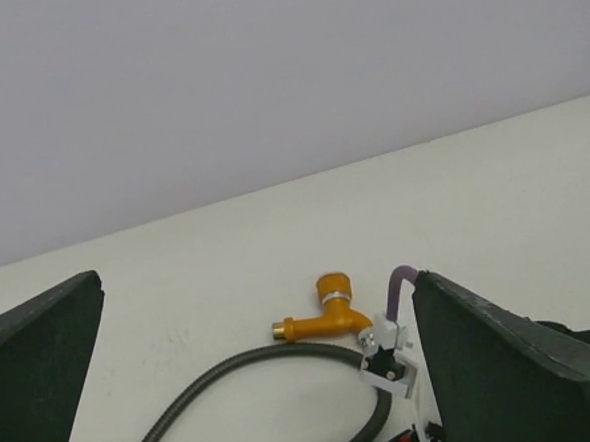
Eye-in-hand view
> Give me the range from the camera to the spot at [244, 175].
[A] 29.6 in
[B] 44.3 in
[A]
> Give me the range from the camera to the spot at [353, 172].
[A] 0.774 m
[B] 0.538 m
[A]
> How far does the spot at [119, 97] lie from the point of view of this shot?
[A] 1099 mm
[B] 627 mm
[B]
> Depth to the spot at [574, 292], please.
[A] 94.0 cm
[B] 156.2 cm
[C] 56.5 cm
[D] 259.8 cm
[C]
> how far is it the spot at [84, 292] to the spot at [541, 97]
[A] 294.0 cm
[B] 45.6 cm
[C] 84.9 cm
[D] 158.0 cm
[C]
